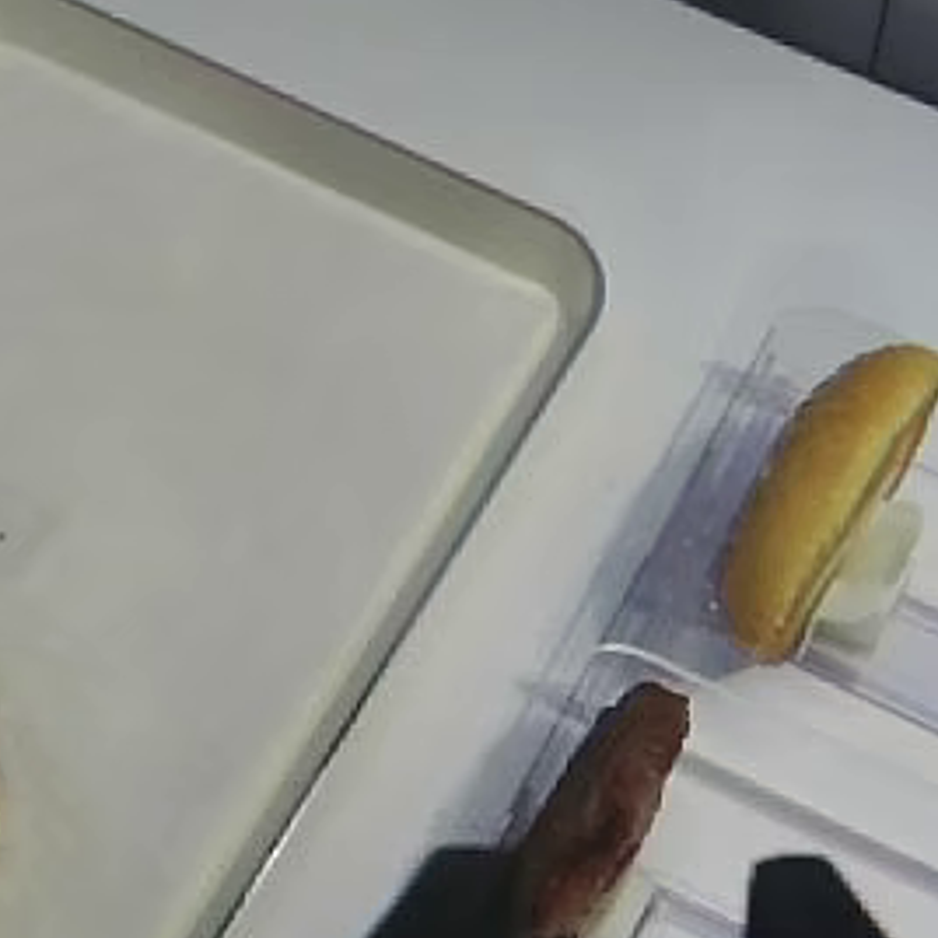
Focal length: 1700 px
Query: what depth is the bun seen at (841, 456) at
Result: 41.5 centimetres.
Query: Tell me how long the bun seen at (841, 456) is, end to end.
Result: 8.6 centimetres.
